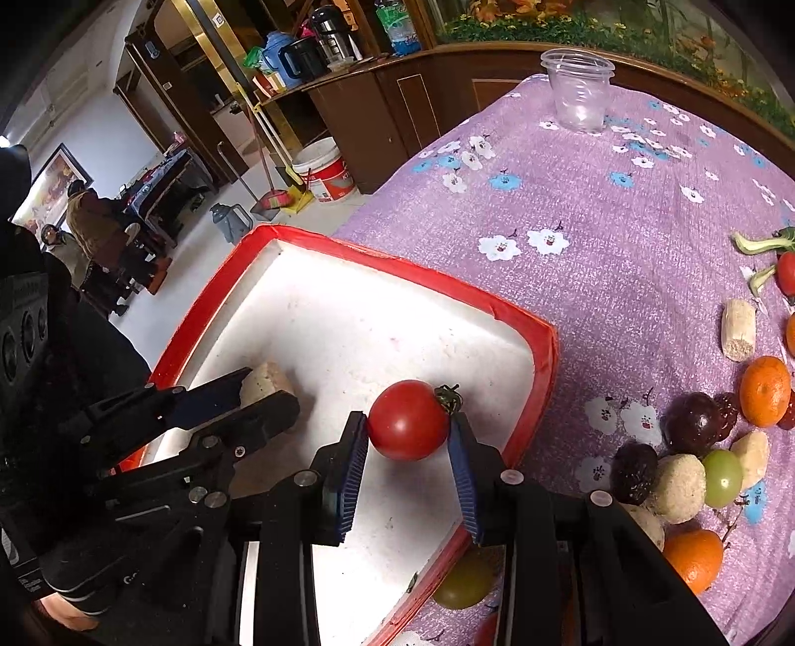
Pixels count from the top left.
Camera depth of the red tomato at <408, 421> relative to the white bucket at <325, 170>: closer.
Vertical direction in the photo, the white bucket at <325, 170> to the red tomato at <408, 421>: down.
